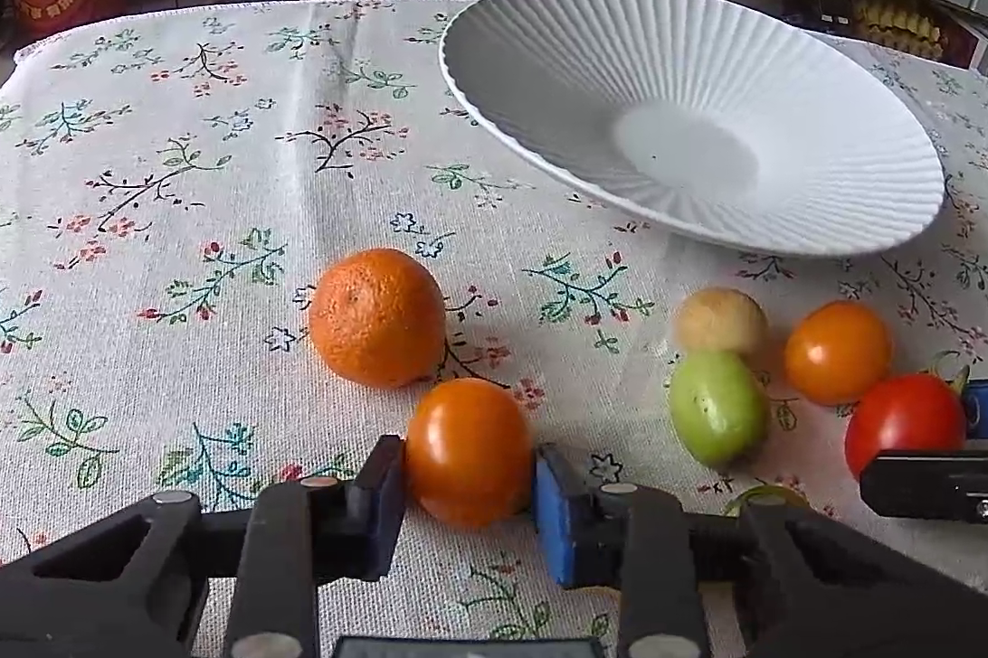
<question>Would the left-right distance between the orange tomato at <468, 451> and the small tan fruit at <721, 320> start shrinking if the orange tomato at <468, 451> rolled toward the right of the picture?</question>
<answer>Yes.</answer>
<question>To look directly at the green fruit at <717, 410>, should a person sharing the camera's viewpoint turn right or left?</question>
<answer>Right.</answer>
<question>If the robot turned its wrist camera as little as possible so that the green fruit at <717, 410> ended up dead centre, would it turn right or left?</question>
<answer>Right.</answer>
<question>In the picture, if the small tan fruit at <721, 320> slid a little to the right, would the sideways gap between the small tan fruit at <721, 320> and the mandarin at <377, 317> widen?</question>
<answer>Yes.</answer>
